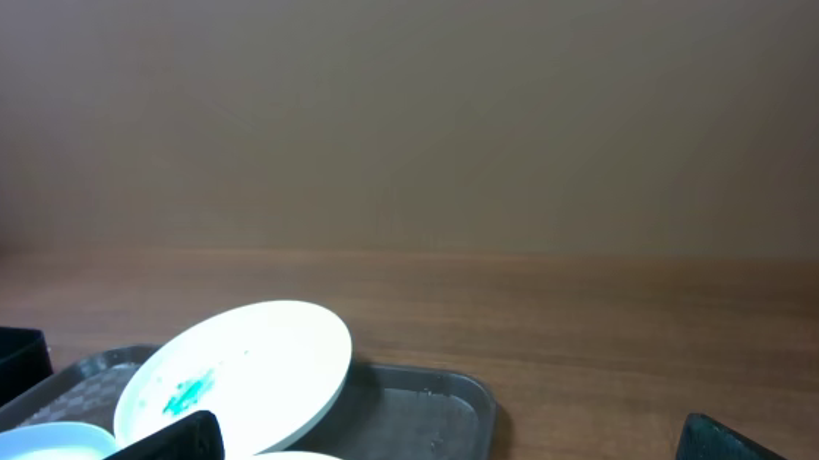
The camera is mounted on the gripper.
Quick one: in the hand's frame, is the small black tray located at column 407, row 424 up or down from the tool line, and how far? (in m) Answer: The up/down offset of the small black tray located at column 407, row 424 from the tool axis, in the tool frame, is 0.189 meters down.
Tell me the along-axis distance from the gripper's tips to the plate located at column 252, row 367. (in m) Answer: 0.268 meters forward.
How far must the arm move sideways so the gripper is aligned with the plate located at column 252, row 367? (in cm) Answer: That's 17.7 centimeters to the left.
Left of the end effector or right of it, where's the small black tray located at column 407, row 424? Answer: From what I can see, left.
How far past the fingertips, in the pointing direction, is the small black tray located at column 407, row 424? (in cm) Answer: The small black tray located at column 407, row 424 is 20.2 centimeters ahead.
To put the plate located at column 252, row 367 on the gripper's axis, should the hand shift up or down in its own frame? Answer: To aim directly at the plate located at column 252, row 367, the end effector must shift, in its own frame, down.
